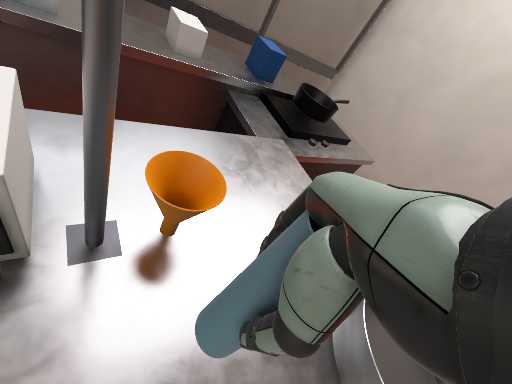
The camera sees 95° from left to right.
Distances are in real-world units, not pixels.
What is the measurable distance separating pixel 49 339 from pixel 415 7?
317.2cm

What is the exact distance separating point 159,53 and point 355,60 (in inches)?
96.75

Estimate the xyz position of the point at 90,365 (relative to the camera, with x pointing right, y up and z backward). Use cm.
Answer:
(-19.1, -20.0, -26.9)

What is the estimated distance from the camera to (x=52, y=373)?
0.252 m

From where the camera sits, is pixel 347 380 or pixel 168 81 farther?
pixel 168 81

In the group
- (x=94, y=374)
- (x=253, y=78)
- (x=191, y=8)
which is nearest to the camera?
(x=94, y=374)

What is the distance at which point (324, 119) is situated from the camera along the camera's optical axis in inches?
51.50

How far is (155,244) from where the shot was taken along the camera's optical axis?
0.395 metres

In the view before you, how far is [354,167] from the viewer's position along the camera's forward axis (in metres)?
1.585

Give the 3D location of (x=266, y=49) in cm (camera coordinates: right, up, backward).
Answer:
(5.4, 73.5, -120.2)

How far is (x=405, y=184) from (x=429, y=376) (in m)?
2.186

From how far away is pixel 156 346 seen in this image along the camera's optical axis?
12.13 inches

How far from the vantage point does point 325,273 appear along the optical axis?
83 mm

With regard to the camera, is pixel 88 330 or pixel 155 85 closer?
pixel 88 330

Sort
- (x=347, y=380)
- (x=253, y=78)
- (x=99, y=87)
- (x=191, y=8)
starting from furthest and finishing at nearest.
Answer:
(x=191, y=8) > (x=253, y=78) > (x=347, y=380) > (x=99, y=87)

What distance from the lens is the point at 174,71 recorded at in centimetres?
102.4

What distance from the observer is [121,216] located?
0.399 metres

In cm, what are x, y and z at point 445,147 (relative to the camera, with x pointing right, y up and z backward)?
(165.9, 39.0, -204.1)

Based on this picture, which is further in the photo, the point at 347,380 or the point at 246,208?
the point at 246,208

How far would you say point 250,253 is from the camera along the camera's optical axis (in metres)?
0.474

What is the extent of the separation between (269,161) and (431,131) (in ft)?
6.965

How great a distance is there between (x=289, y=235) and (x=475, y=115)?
2.560 metres

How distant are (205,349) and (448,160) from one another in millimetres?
2550
